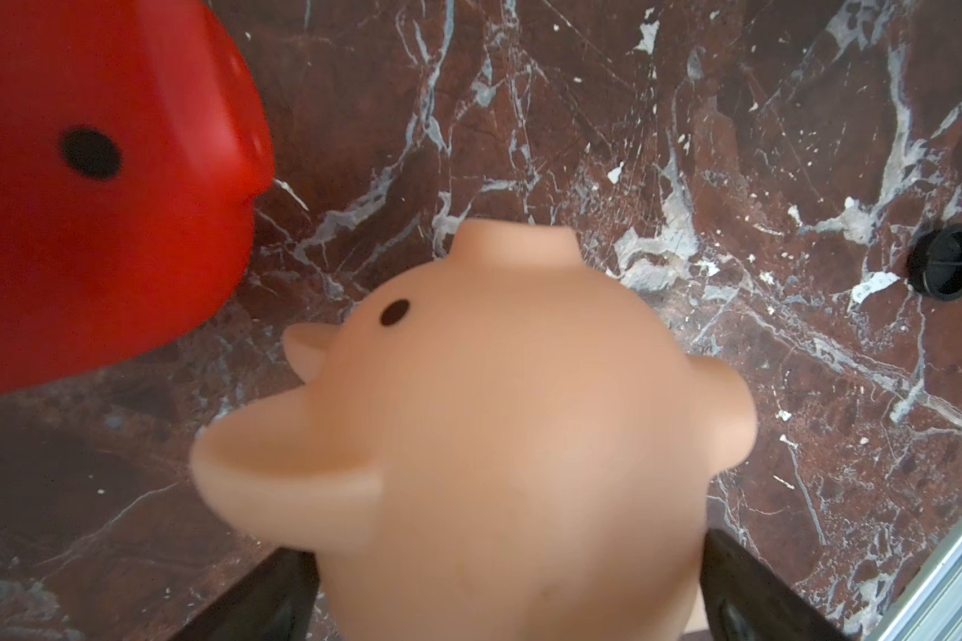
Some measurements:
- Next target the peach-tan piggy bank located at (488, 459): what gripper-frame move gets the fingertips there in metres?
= 0.00 left; 0.04 up; 0.01 back
